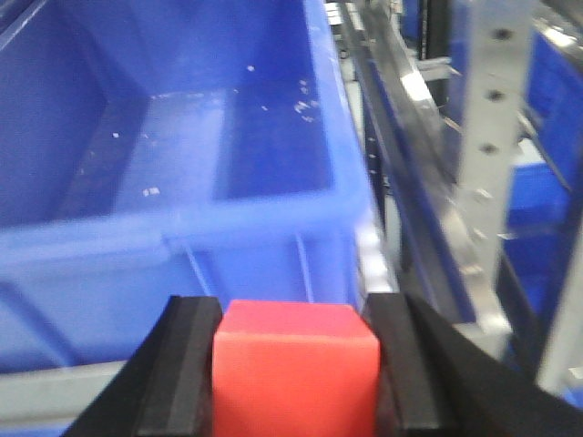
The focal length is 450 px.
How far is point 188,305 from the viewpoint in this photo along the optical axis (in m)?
0.103

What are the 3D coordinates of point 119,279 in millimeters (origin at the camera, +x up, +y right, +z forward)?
(-49, -109, 289)

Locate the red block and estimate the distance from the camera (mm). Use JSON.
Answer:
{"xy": [293, 373], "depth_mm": 86}

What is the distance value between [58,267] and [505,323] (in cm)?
34.4

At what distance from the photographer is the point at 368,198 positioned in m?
0.245

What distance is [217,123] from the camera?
2.066 ft

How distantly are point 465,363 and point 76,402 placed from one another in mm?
388

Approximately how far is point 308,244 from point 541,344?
1.180ft

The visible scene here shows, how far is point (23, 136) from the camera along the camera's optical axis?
491 mm

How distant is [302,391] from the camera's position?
0.086m

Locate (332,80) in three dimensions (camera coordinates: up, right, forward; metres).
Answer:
(0.087, 0.029, 0.322)

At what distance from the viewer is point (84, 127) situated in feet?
1.981

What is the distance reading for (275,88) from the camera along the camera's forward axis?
26.65 inches

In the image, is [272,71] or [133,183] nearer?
[133,183]

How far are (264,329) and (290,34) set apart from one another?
615 mm

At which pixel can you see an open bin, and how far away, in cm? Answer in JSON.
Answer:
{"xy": [182, 165], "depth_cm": 58.3}

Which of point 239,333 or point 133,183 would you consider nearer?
point 239,333

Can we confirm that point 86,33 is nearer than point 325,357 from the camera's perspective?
No

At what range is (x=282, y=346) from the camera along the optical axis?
0.086 m
